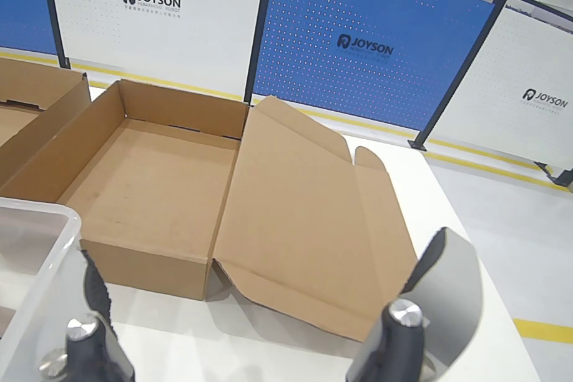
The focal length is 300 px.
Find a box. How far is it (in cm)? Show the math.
Location: (177, 183)
Endpoints: (36, 154), (410, 240)
Size in the image = √((410 - 36)² + (240 - 154)²) = 384 px
True size ≈ 48.4 cm
Distance = focal length · true size / size in the image = 300 · 48.4 / 384 = 37.8 cm
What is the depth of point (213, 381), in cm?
25.9
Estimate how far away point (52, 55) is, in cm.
224.4
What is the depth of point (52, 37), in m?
2.14
